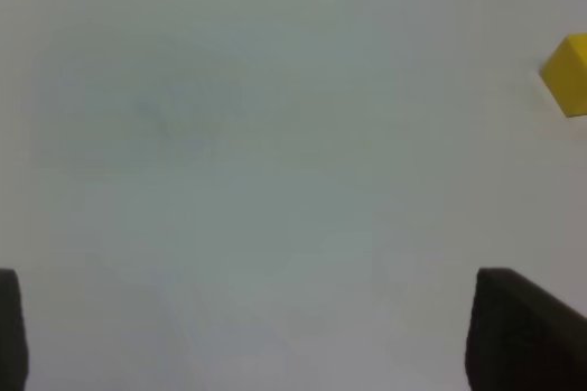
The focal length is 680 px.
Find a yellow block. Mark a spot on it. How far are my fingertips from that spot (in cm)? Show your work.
Where the fingertips would meet: pixel (253, 292), depth ≈ 12.4 cm
Yellow block: pixel (567, 74), depth ≈ 43.3 cm
Forward = object depth - fingertip depth = 43.3 - 12.4 = 30.9 cm
Right of the fingertips ≈ 20.6 cm
Down from the fingertips ≈ -6.3 cm
Total distance = √(forward² + right² + down²) = √(30.9² + 20.6² + (-6.3)²) = 37.7 cm
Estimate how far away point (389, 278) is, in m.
0.367
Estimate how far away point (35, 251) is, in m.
0.354
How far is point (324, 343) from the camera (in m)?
0.344
